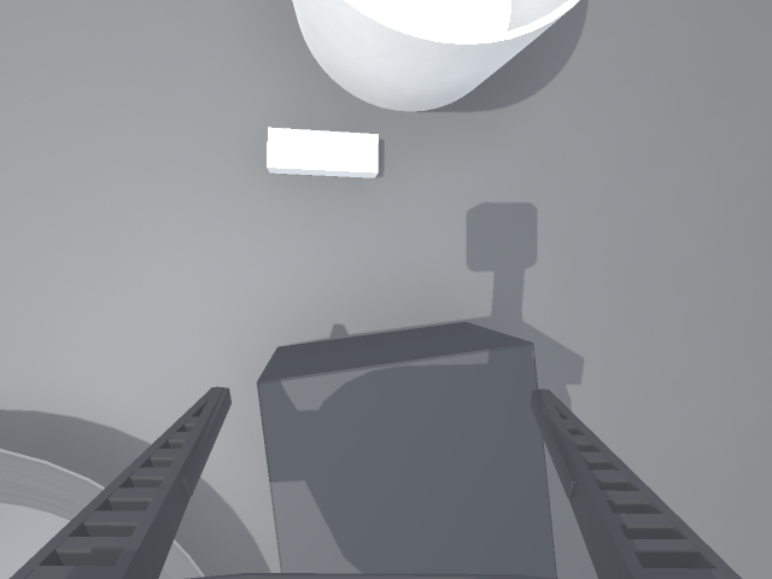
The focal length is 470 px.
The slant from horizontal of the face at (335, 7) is 85°.
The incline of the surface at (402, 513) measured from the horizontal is 0°.
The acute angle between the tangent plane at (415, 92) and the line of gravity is 6°.
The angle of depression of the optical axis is 82°.
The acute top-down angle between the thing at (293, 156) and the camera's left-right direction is 1°.
